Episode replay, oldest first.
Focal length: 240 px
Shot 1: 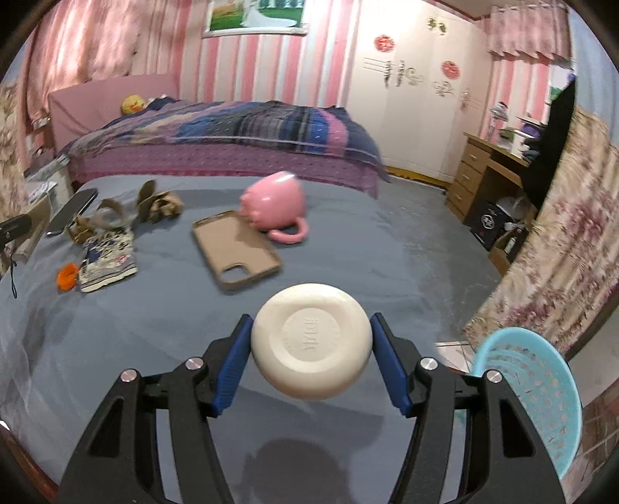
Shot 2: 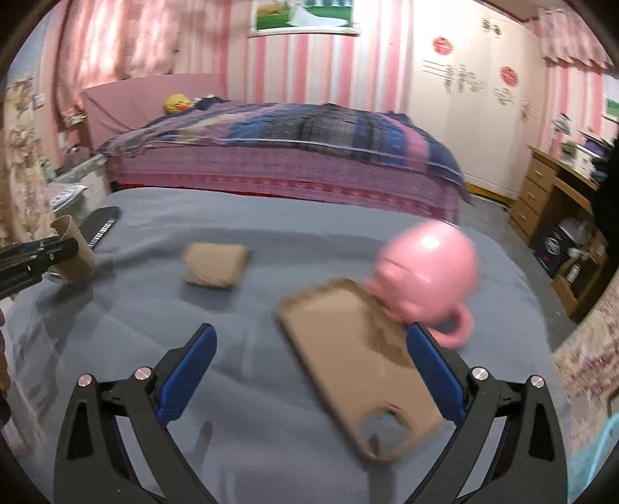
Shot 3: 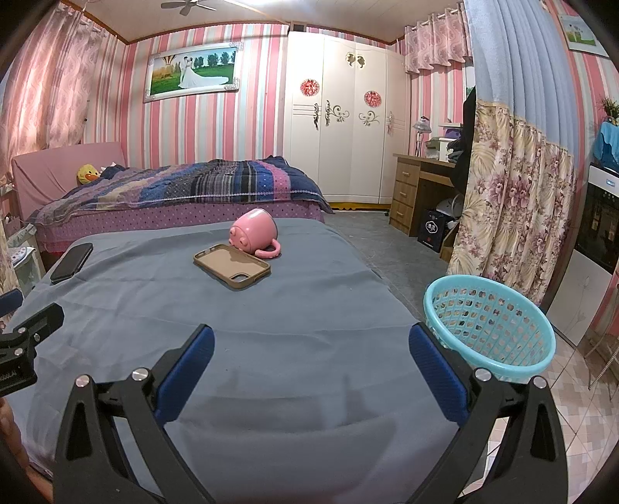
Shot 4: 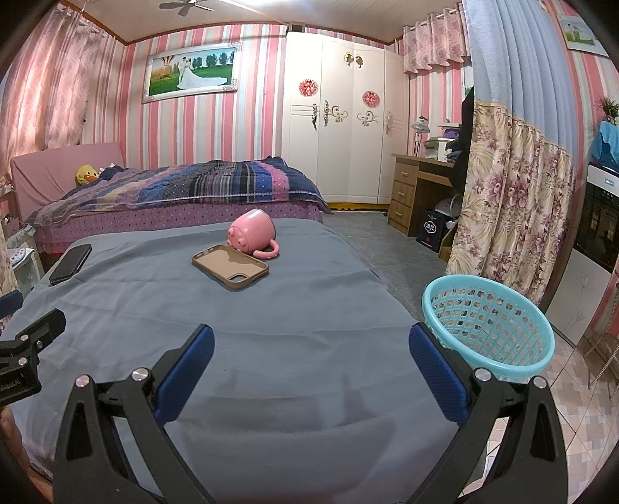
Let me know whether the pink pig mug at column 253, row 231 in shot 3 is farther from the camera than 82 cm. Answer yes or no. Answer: No.
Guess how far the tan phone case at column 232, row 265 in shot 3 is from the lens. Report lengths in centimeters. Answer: About 39.1 cm.
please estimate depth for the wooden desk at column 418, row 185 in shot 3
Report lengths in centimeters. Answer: About 188.6 cm.
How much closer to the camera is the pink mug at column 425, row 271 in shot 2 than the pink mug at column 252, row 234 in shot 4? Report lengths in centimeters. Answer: 26.6 cm.
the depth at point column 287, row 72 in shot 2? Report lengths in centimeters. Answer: About 220.9 cm.
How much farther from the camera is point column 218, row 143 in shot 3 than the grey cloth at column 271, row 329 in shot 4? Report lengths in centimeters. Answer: 240.0 cm.
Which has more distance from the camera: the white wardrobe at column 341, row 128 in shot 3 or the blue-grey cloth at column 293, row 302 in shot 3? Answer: The white wardrobe.
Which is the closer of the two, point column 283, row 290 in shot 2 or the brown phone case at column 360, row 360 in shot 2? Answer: The brown phone case at column 360, row 360 in shot 2.
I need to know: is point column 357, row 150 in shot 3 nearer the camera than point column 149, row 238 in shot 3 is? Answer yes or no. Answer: No.
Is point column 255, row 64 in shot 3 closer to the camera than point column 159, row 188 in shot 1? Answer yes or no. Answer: No.
